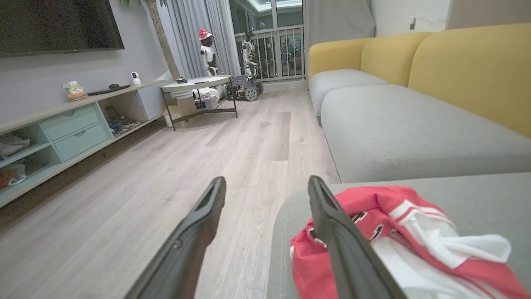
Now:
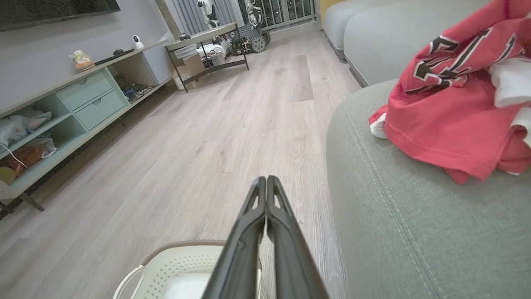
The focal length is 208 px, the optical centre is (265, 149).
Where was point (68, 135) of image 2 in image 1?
[43, 163]
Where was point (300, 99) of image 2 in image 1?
[276, 158]
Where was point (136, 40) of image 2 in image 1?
[134, 77]
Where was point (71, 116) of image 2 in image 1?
[50, 146]
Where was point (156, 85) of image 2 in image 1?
[145, 121]
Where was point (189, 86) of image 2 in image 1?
[178, 124]
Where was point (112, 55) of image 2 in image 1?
[107, 88]
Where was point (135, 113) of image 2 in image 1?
[118, 145]
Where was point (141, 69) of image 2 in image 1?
[133, 104]
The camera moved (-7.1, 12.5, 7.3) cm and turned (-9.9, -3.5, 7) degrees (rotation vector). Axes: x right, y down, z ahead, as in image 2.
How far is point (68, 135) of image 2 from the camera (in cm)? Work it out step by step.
Match in image 1: (43, 163)
Lens distortion: too large to triangulate
Estimated depth ≈ 140.1 cm
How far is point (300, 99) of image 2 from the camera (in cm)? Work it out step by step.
Match in image 1: (276, 158)
Lens distortion: small
Corrected for the turn = (276, 158) rotated by (9.9, 3.5, -7) degrees = (288, 120)
Disparity in y = 120 - 99 = 21 px
Pixels from centre = 120 - 149 = -29 px
Depth = (focal length · move down - pixels from centre · move ahead) / disparity = (208 · 12.5 - (-29) · 7.3) / 21 = (2600 - (-211.7)) / 21 = 2811.7 / 21 = 133.9 cm
